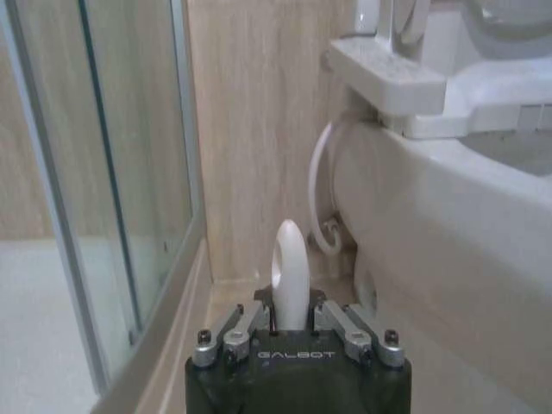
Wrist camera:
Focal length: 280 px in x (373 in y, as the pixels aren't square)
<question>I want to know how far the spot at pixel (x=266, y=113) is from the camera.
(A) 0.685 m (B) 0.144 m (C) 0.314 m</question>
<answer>A</answer>
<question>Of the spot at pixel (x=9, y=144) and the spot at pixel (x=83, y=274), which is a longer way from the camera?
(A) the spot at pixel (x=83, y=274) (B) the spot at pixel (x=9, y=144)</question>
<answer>B</answer>
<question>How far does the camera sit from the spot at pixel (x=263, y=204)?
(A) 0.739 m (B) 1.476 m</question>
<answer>A</answer>
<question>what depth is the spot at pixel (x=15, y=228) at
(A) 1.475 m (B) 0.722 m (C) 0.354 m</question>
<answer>B</answer>
